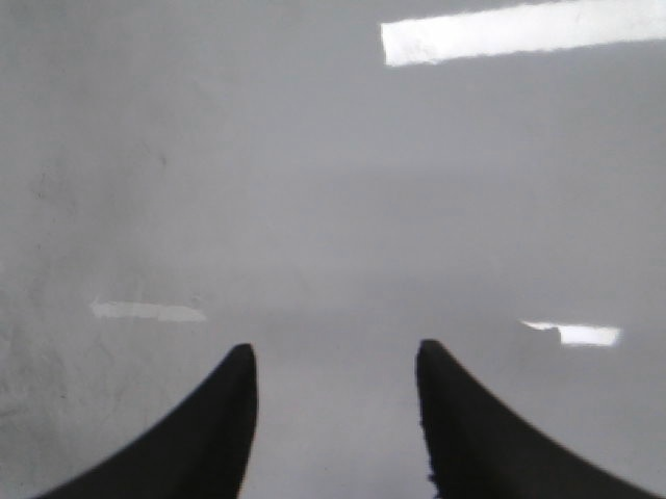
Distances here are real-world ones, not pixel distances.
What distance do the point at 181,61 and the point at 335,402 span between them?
205mm

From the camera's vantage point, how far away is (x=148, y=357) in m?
0.286

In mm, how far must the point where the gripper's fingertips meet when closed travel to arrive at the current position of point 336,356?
144

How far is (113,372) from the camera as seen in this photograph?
0.291 metres

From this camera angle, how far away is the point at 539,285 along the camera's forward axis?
235 millimetres

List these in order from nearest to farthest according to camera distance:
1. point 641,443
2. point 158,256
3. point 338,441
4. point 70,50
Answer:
point 641,443
point 338,441
point 158,256
point 70,50

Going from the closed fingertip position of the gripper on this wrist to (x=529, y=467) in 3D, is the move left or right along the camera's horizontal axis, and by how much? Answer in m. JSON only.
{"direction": "right", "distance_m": 0.024}

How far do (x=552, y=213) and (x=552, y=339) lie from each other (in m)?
0.057

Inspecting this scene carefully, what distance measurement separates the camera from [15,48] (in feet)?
1.055

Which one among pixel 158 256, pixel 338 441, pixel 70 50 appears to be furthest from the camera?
pixel 70 50

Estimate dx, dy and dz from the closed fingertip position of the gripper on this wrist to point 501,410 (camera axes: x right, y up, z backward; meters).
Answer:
(0.025, 0.005, 0.036)

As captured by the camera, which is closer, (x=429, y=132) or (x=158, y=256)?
(x=429, y=132)

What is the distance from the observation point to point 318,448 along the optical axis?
0.848 feet

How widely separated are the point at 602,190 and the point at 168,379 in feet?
0.787

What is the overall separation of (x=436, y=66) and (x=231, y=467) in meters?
0.218

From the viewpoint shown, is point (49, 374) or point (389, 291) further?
point (49, 374)

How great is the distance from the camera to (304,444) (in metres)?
0.261

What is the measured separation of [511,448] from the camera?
7.2 centimetres

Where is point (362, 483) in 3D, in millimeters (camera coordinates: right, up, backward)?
(13, -121, -252)

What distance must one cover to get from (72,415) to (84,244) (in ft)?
0.324

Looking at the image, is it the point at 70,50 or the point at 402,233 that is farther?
the point at 70,50

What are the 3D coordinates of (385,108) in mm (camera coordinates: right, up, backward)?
(25, 66, -259)

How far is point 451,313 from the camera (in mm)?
245

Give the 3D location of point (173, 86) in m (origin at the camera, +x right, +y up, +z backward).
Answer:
(-0.093, 0.086, -0.291)

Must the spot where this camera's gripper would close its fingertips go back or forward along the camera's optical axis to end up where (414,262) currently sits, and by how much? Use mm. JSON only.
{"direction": "forward", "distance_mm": 133}

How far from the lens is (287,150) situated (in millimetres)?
271

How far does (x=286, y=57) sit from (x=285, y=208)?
0.266ft
